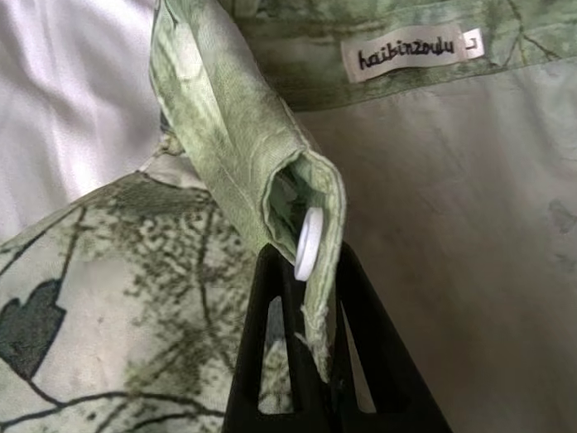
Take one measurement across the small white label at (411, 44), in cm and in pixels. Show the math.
True size ~ 1.6 cm
Endpoints: (408, 27), (416, 67)
Size in the image = sqrt((416 - 408)**2 + (67 - 27)**2) = 41 px
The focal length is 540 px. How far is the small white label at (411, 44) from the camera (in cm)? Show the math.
Distance from the camera = focal length * true size / size in the image = 540 * 1.6 / 41 = 21.1 cm
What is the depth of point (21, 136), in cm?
16.9
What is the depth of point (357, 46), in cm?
19.6
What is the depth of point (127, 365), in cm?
12.7
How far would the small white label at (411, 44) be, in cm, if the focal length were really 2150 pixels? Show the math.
Distance from the camera = focal length * true size / size in the image = 2150 * 1.6 / 41 = 83.9 cm
